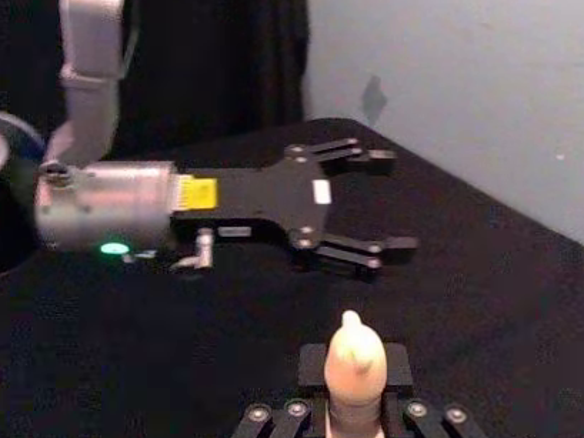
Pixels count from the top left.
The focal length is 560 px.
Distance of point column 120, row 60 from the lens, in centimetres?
25.4 centimetres

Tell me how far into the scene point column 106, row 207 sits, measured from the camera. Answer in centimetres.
33.3 centimetres

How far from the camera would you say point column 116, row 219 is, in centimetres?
33.4 centimetres

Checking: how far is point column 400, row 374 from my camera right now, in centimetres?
14.5 centimetres

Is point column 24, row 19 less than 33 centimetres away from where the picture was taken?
Nope

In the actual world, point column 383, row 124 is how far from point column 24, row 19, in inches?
21.1 inches

